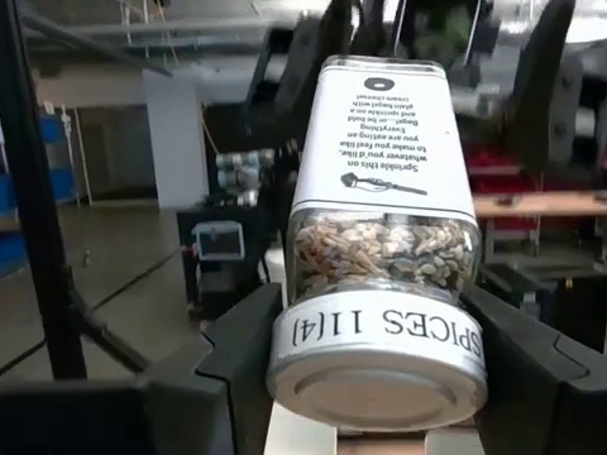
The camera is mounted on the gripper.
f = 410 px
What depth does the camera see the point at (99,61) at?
514 cm
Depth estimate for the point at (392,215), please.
9 cm
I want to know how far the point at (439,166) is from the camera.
10 cm
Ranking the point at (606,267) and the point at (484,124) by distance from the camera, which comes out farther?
the point at (606,267)
